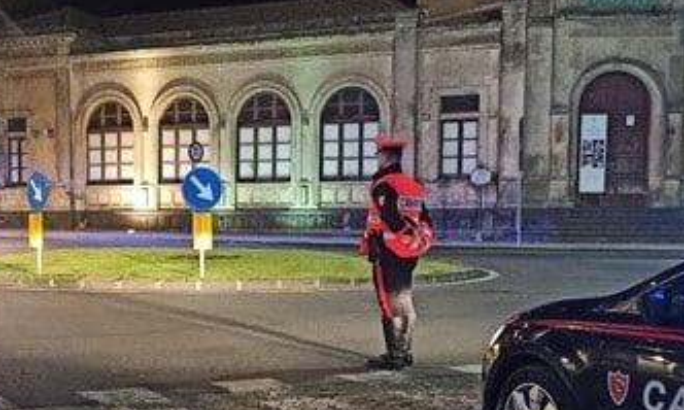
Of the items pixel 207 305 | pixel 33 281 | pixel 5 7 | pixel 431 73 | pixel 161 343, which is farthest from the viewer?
pixel 5 7

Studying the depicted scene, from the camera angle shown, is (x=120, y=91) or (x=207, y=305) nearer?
(x=207, y=305)

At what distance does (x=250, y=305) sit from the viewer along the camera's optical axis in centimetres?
1491

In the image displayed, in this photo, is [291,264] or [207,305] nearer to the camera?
[207,305]

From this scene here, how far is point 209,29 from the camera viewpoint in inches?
1494

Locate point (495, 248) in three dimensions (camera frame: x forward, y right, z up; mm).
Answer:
(28403, 3759, -1073)

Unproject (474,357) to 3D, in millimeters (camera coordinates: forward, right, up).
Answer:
(10893, 1259, -1448)

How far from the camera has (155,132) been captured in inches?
1516

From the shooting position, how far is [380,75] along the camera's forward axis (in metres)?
35.3

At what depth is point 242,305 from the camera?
587 inches

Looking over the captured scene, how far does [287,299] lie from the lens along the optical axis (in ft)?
51.6

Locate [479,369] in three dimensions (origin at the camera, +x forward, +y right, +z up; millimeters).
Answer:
(10035, 1196, -1443)

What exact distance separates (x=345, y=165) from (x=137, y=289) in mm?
19485

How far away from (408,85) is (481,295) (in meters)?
18.7

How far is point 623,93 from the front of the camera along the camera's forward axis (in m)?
33.2

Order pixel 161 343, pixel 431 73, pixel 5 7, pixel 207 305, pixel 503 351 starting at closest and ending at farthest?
pixel 503 351
pixel 161 343
pixel 207 305
pixel 431 73
pixel 5 7

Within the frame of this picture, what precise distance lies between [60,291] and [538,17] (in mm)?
20129

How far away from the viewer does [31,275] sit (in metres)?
17.9

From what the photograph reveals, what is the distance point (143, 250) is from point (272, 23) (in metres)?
17.1

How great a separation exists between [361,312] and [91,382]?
573 cm

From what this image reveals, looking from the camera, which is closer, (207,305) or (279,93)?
(207,305)

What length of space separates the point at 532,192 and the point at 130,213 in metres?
13.7

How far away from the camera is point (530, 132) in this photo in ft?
108
